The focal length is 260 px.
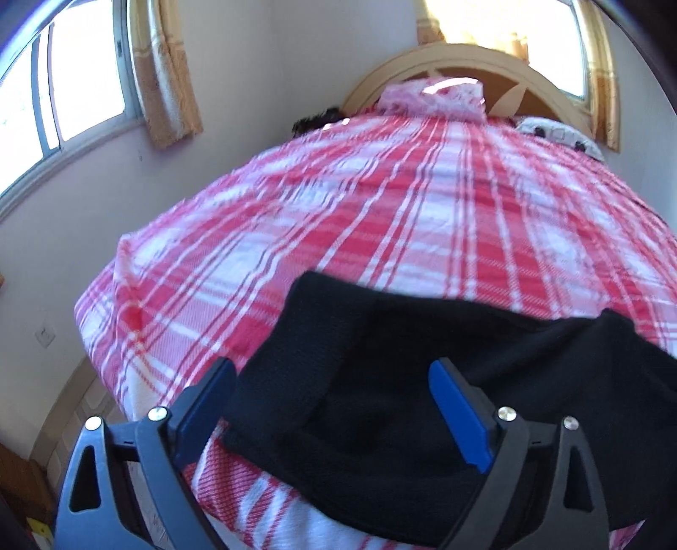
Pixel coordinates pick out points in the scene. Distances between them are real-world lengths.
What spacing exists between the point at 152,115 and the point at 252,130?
68.9cm

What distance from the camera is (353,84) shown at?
1300 mm

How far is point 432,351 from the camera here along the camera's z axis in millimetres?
127

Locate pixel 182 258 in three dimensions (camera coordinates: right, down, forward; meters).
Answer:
(-0.162, -0.034, 0.250)

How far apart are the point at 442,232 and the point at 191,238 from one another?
0.923ft

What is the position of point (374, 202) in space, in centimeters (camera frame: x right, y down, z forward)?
(5.2, -10.3, 29.2)

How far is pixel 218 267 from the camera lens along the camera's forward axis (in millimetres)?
230

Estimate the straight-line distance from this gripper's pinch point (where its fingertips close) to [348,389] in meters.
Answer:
0.02

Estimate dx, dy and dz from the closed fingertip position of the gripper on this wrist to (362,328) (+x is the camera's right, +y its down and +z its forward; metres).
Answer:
(0.017, -0.014, 0.003)

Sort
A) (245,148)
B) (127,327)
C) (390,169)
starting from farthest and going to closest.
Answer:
1. (245,148)
2. (390,169)
3. (127,327)

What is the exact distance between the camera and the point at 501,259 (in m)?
0.20

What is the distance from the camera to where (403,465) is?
9.3 cm

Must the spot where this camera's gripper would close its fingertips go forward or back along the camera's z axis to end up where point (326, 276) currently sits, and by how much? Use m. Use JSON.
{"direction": "forward", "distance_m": 0.023}

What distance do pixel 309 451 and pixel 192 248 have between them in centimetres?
24.9

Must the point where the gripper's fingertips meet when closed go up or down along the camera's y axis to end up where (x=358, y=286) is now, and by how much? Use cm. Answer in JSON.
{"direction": "up", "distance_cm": 3.7}

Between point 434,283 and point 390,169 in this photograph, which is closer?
point 434,283

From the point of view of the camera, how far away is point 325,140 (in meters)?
0.61

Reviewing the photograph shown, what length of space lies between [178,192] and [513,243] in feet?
4.18

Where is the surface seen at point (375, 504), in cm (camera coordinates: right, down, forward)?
(1.9, 9.1, 8.0)

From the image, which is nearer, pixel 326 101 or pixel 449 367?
pixel 449 367

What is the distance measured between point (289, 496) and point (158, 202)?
123.6 centimetres

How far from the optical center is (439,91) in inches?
33.80

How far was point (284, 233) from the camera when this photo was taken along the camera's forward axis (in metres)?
0.26

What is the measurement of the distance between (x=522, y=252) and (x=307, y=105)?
1.83 m

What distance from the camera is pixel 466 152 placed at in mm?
430

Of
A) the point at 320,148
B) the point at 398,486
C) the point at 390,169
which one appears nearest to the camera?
the point at 398,486

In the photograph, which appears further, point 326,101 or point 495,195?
point 326,101
